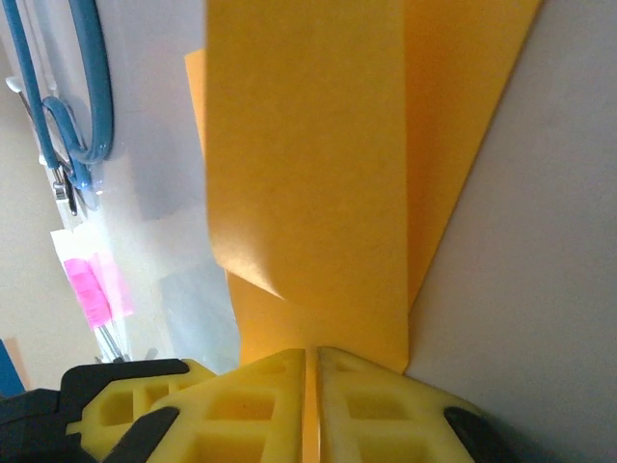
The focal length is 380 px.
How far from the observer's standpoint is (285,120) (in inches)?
2.83

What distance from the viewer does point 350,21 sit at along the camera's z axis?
0.194 ft

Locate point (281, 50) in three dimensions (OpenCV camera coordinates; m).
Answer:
(-0.005, -0.032, 0.067)

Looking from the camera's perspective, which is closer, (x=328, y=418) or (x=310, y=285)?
(x=328, y=418)

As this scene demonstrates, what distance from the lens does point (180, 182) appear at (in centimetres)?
13.9

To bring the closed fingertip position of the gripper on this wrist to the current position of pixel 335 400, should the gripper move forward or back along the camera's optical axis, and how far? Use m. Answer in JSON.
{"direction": "back", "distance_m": 0.028}

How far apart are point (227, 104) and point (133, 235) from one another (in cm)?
17.5

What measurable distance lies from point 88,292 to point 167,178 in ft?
1.126

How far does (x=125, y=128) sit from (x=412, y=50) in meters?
0.154

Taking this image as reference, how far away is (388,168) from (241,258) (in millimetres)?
45

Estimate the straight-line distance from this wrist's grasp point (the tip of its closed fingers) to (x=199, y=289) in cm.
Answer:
8.1

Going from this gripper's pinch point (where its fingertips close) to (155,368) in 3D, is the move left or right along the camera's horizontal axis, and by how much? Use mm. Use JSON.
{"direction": "left", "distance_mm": 56}

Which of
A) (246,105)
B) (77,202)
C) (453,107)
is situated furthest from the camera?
(77,202)

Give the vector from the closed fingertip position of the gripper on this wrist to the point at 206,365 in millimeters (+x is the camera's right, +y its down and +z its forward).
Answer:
(-50, 32, 91)

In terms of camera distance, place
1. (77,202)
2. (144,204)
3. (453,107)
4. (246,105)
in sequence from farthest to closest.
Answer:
1. (77,202)
2. (144,204)
3. (246,105)
4. (453,107)

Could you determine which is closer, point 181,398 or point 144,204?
point 181,398

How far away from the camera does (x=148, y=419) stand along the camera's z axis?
0.061 metres

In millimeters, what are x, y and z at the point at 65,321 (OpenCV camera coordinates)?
(-414, 154, 643)

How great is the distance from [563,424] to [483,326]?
0.053 feet

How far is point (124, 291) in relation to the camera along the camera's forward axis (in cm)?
31.1

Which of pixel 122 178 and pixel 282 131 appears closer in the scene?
pixel 282 131

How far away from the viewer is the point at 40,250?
0.584m

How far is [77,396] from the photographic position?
0.121m

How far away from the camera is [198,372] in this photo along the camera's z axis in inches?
5.54

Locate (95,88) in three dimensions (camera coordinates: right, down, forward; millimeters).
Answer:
(-93, -64, 166)

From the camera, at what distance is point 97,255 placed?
0.368 metres

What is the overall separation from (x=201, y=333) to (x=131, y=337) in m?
0.223
